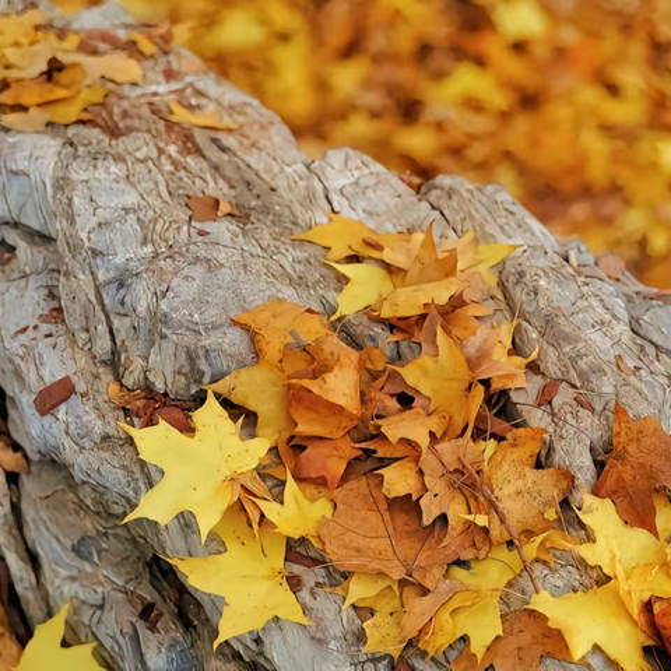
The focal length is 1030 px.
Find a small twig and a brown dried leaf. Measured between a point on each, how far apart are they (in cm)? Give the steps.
Small twig: pixel (503, 522), depth ≈ 70.1 cm
Brown dried leaf: pixel (383, 534), depth ≈ 71.6 cm
Gap in the image plane ≈ 8.2 cm
Depth gap = 71.6 − 70.1 = 1.5 cm
Total distance = √(gap in the image plane² + depth gap²) = √(8.2² + 1.5²) = 8.3 cm
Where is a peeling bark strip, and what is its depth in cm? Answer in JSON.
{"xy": [53, 394], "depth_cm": 82.4}
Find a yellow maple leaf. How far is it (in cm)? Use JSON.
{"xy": [195, 466], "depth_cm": 71.3}
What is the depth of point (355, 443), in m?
0.743
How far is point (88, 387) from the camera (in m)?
0.824
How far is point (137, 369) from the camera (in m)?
0.815
